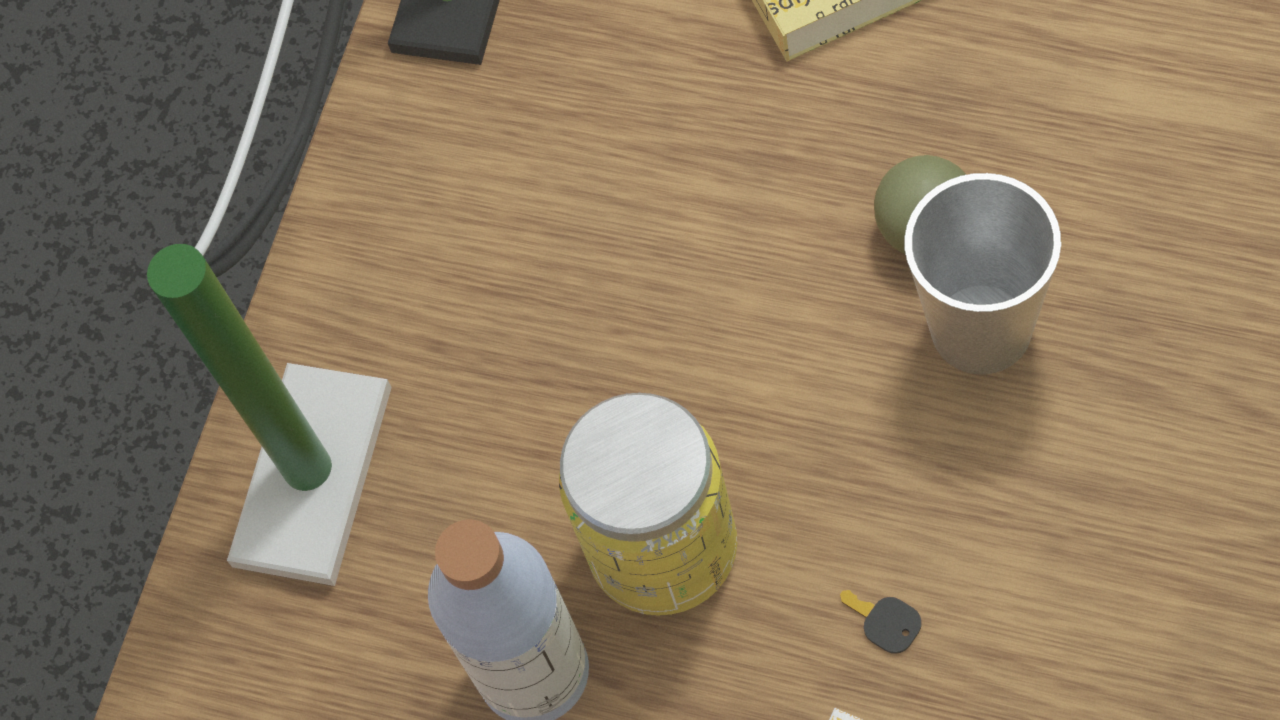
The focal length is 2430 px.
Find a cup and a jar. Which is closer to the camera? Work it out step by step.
Cup: pixel (982, 264), depth ≈ 132.5 cm
Jar: pixel (648, 503), depth ≈ 118.5 cm
Depths: 118.5 < 132.5
Answer: jar
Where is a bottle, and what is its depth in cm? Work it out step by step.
Location: (506, 622)
Edge pixels: (451, 647), (559, 593)
Span in the image = √((559 - 451)² + (647 - 593)²) = 121 px
Real span ≈ 5.8 cm
Distance from the camera = focal length · real span / span in the image = 2430 · 5.8 / 121 = 116.5 cm
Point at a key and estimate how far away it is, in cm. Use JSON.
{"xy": [886, 621], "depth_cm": 127.2}
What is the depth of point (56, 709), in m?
2.296
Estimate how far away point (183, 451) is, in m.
2.391
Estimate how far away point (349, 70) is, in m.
1.456
